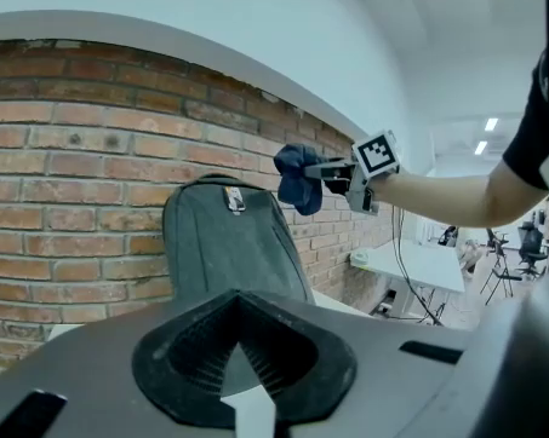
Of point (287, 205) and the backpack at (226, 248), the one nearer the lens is the backpack at (226, 248).
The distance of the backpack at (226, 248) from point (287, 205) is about 38.8 cm.
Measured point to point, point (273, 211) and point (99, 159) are 42.1 cm apart.
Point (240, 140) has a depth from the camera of 50.1 cm.
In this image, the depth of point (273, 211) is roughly 45.1 cm.
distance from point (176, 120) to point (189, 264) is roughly 35.1 cm
